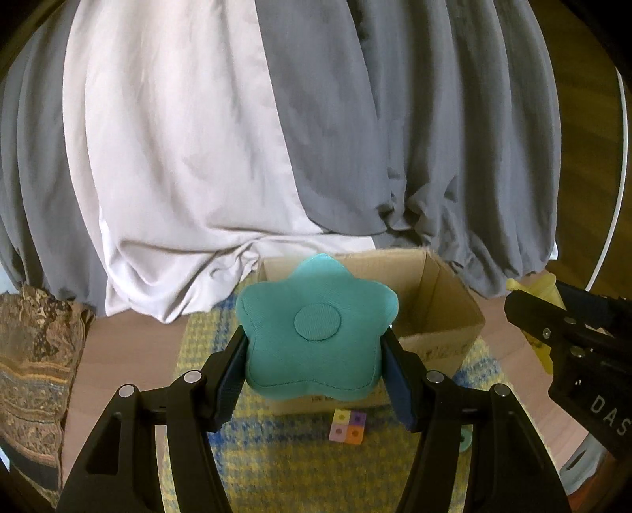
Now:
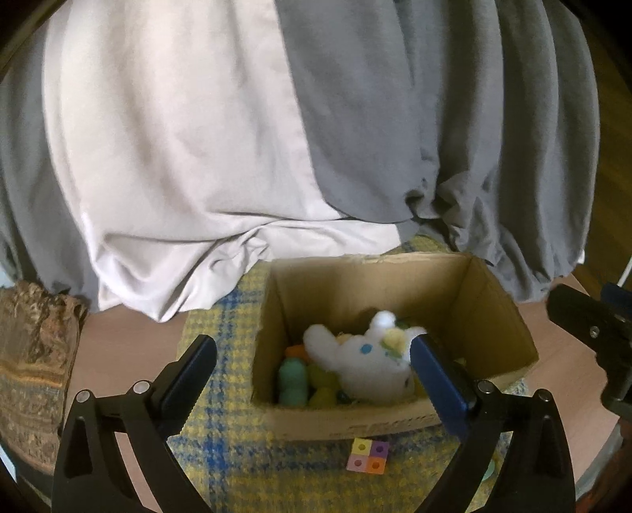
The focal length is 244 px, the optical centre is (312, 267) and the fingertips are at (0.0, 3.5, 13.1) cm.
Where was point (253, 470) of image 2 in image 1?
[246, 443]
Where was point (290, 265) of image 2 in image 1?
[276, 262]
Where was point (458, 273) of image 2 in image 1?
[416, 266]
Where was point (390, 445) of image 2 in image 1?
[368, 416]
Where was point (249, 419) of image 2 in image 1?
[243, 398]
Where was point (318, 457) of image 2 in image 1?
[304, 429]
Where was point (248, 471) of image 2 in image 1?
[241, 444]
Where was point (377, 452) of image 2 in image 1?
[355, 422]
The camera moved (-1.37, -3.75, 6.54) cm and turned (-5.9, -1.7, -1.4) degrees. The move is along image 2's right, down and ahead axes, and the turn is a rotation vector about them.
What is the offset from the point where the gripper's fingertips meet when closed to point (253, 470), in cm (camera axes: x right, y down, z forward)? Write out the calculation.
In image 1: (246, 443)
Lens distortion: too large to triangulate
Depth by eye ≈ 20.0 cm
Right of the camera ≈ -6.7 cm
Down from the camera ≈ 23.2 cm
Offset = (right, down, depth) - fingertips = (-6.7, 23.2, 20.0) - (0.0, 3.5, 13.1) = (-6.7, 19.7, 6.9) cm
Between the fingers? no
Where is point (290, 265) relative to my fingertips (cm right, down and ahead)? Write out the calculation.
In image 1: (276, 262)
Lens distortion: small
Corrected for the turn = (276, 262) rotated by (5.9, 1.7, 1.4) degrees = (284, 236)
Shift in y = 236 - 265 = -29 px
Pixels from centre = 236 - 267 = -31 px
Depth = (focal length × move down - pixels from centre × move ahead) / shift = (244 × (-3.75) - (-31) × 6.54) / (-29) = (-915 - (-202.74)) / (-29) = -712.26 / (-29) = 24.6 cm
Right of the camera = (x - centre x) × depth / focal length = (290 - 312) × 24.6 / 244 = -2.2 cm
Down from the camera = (y - centre y) × depth / focal length = (265 - 267) × 24.6 / 244 = -0.2 cm
Offset = (right, down, depth) - fingertips = (-2.2, -0.2, 24.6) - (0.0, 3.5, 13.1) = (-2.2, -3.7, 11.5) cm
Between the fingers? no
